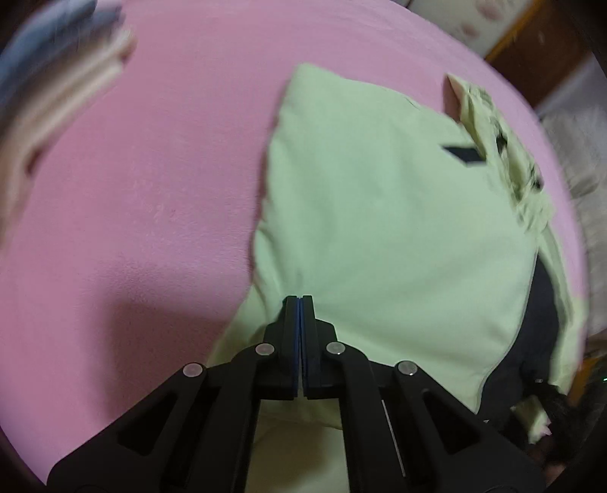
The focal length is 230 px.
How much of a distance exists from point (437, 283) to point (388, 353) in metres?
0.049

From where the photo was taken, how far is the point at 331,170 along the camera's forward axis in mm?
116

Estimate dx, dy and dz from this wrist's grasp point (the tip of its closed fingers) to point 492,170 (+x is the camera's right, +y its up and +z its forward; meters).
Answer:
(0.180, 0.104, 0.023)

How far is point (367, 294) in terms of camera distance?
11.1 cm

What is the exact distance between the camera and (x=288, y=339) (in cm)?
7.8

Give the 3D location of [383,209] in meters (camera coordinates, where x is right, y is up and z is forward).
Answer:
(0.045, 0.019, 0.120)

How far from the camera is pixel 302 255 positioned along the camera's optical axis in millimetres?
107

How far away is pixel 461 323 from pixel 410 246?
0.212 feet

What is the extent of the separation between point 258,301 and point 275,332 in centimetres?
2.3

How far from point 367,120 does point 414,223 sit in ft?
0.234

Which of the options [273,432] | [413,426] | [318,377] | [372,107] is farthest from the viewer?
[372,107]

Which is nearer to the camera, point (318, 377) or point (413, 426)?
point (413, 426)

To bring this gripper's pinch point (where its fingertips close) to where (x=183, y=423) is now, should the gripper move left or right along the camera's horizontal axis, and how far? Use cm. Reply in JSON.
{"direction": "left", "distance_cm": 3.0}

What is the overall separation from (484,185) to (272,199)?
6.83 inches

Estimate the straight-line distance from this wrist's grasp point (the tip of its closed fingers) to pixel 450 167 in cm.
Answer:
14.4

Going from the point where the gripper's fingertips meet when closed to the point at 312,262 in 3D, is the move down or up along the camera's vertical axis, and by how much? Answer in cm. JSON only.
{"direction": "up", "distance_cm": 2.6}

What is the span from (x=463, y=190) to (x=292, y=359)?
158 millimetres

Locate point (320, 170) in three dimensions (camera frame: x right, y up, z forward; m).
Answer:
(0.010, 0.038, 0.114)

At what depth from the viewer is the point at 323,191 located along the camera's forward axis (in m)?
0.113

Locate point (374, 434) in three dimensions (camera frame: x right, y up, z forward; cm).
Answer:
(1.7, -4.4, 3.9)

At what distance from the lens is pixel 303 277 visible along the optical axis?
10.6 centimetres

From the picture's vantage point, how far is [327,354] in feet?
0.227

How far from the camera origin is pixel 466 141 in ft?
0.509

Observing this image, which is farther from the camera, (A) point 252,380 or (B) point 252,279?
(B) point 252,279

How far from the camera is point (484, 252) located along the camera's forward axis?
0.128 metres

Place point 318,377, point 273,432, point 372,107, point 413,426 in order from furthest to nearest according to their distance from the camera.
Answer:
point 372,107
point 273,432
point 318,377
point 413,426

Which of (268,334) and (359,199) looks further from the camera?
(359,199)
